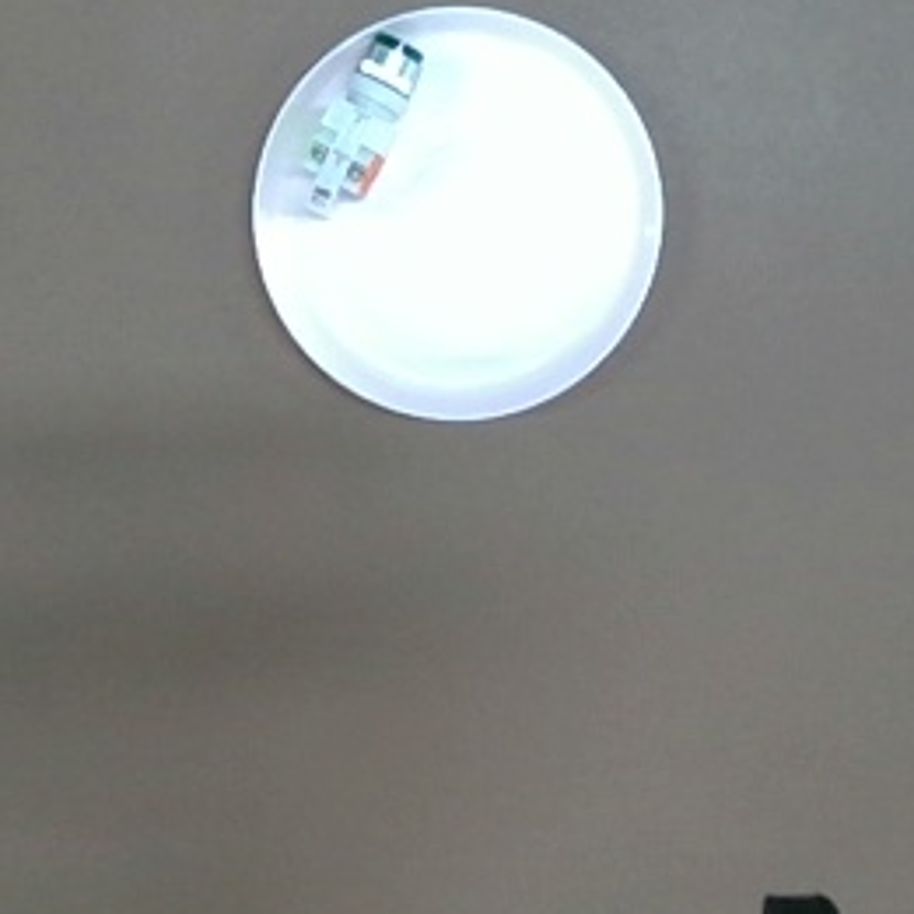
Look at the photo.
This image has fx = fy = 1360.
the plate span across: 0.184 m
